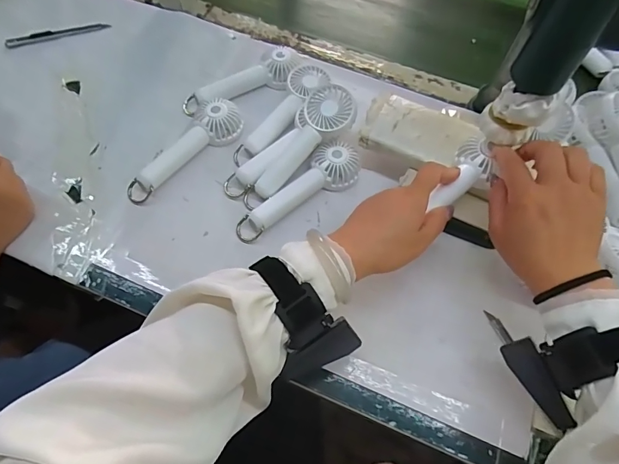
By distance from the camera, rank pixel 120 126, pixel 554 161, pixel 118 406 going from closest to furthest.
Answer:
pixel 118 406 → pixel 554 161 → pixel 120 126

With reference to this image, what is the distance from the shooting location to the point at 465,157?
0.413 m

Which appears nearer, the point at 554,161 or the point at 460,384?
the point at 554,161

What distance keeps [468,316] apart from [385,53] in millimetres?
441

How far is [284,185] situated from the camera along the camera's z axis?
0.461 meters

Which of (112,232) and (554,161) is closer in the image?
(554,161)

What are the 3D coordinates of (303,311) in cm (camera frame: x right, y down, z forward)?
(-0.5, 6.2, 32.3)

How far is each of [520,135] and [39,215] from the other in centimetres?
49.9

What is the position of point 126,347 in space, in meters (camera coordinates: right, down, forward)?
(-0.128, 0.081, 0.286)

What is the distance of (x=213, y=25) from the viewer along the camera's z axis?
0.594 m

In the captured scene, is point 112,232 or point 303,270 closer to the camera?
point 303,270

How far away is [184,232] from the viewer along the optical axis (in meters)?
0.446

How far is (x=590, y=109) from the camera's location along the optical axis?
46.1 centimetres

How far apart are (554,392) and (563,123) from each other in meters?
0.287

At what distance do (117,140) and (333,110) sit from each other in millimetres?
263

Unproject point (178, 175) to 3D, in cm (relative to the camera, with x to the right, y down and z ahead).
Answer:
(-15.2, -6.6, 47.7)

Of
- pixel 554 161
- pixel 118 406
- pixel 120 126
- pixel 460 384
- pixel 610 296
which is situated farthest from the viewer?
pixel 120 126

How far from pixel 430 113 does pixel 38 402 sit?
44.2cm

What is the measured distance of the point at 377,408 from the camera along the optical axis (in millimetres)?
372

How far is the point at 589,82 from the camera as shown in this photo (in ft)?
1.916

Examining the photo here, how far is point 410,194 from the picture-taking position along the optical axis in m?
0.369

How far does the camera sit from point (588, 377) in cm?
29.4

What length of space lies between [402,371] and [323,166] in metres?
0.230
